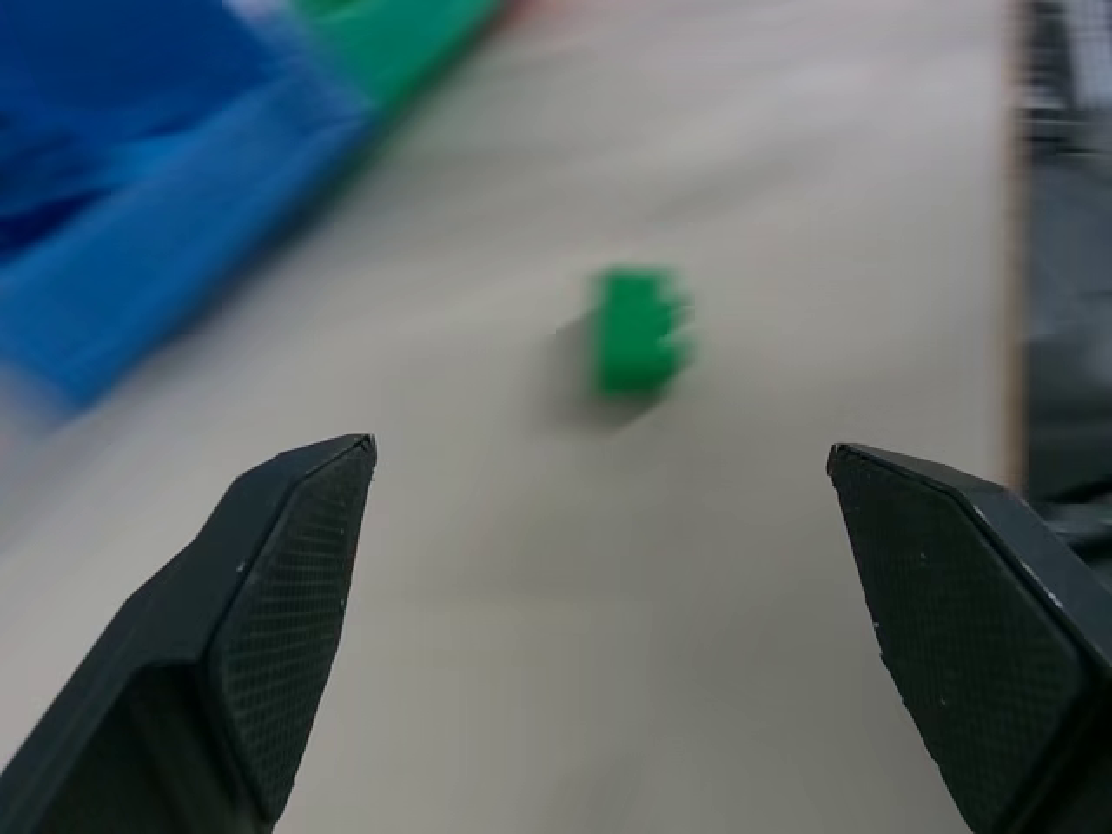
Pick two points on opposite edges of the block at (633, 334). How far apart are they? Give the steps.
True size ≈ 2.4 cm
Edge pixels: (589, 334), (683, 334)
Size in pixels = 683 − 589 = 94 px
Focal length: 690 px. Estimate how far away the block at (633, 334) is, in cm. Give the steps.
Distance = focal length × true size / size in pixels = 690 × 2.4 / 94 = 17.6 cm
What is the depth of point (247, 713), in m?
0.061
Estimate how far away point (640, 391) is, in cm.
17.8
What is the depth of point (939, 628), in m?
0.073
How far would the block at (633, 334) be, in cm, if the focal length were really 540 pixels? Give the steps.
Distance = focal length × true size / size in pixels = 540 × 2.4 / 94 = 13.8 cm
